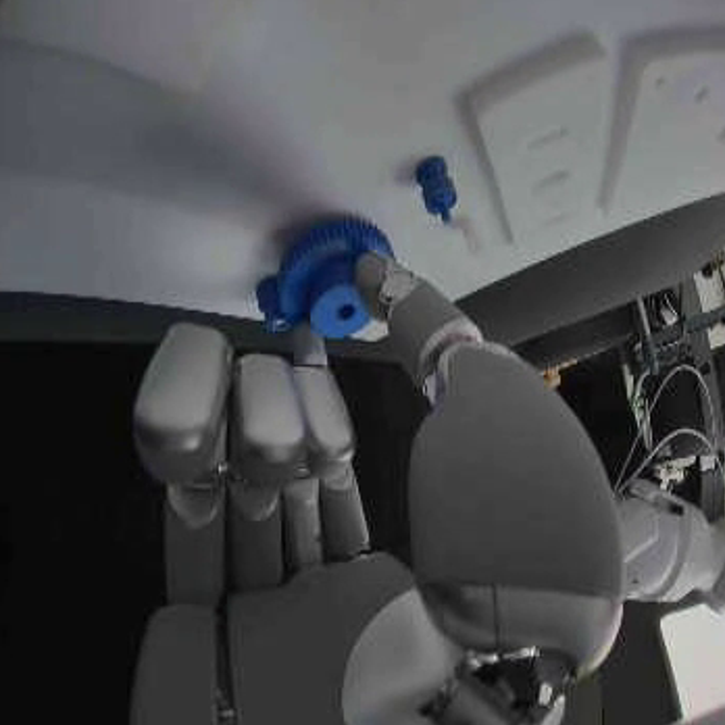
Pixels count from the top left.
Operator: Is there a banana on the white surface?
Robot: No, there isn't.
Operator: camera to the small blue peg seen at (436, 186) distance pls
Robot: Depth: 4.0in.
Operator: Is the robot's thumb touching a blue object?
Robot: Yes, it is.
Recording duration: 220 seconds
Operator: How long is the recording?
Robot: 220 seconds
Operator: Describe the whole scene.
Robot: A grey robotic hand with jointed fingers reaches toward a pale surface and holds a blue toothed part at its edge. A smaller blue piece lies on the surface nearby, next to shallow recessed shapes. Some cables and equipment are visible on the right against a dark background.
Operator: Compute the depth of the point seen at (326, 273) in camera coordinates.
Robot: It's 4.9in away.
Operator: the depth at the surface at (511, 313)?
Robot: Its depth is about 13.9in.
